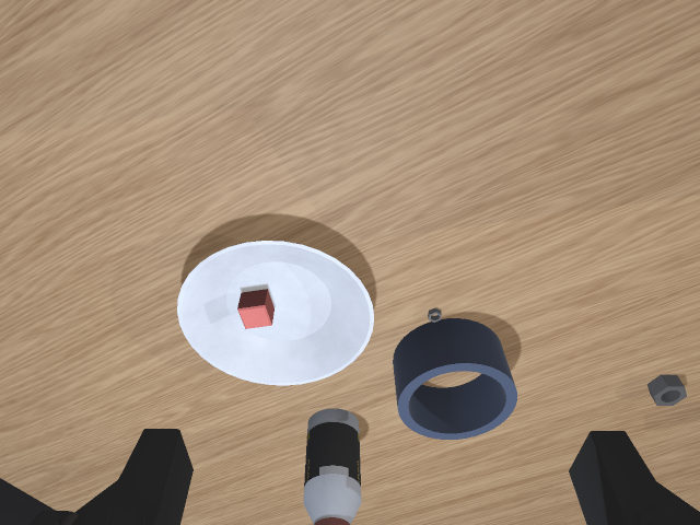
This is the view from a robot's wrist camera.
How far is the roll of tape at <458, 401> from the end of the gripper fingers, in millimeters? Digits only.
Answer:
348
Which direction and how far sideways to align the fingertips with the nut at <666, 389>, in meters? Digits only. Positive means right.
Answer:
0.267
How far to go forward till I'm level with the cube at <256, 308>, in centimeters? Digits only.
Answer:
20.1
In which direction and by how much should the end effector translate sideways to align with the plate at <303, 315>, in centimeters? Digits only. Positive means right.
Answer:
-4.4
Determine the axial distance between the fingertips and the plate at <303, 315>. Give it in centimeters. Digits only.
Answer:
22.0
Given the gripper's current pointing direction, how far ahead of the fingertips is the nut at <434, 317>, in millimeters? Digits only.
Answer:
223
